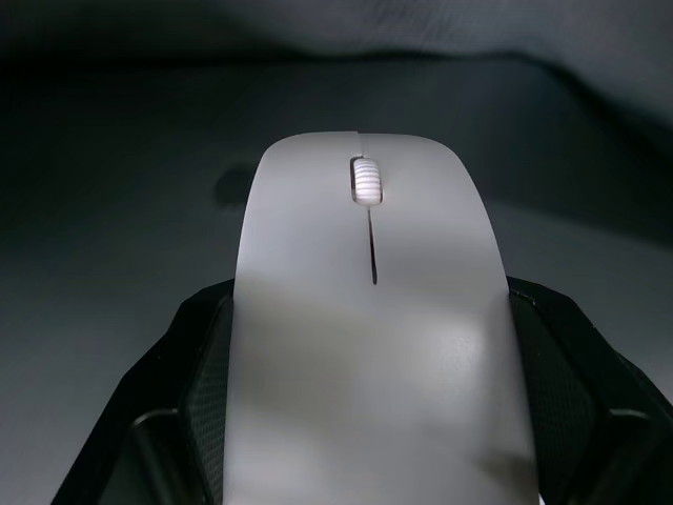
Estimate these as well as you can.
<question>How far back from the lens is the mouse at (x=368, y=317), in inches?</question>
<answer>It's 3.1 in away.</answer>
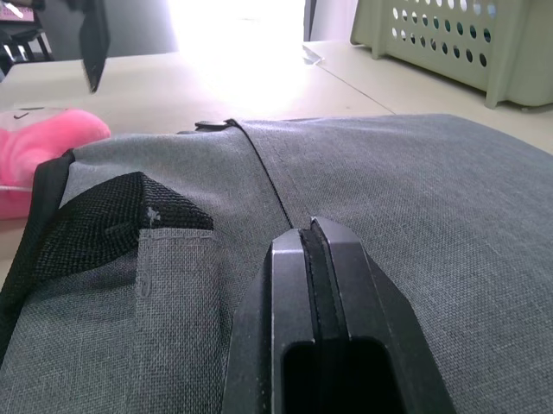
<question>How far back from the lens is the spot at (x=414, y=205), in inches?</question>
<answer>It's 5.1 in away.</answer>
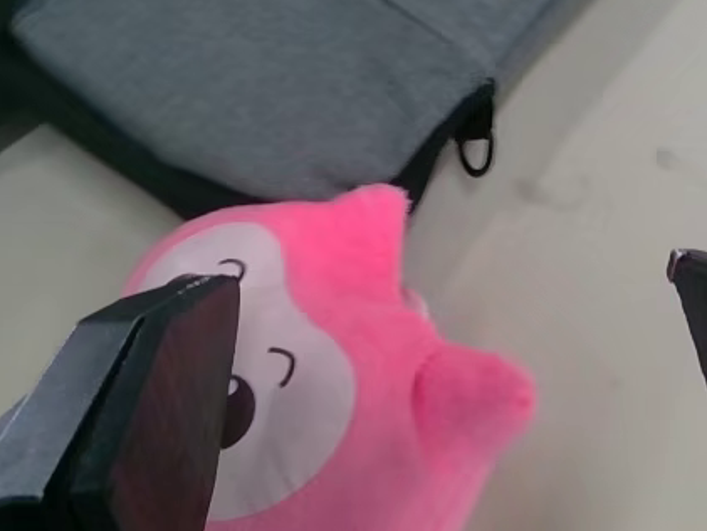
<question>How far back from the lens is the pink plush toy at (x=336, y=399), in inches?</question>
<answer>It's 4.4 in away.</answer>
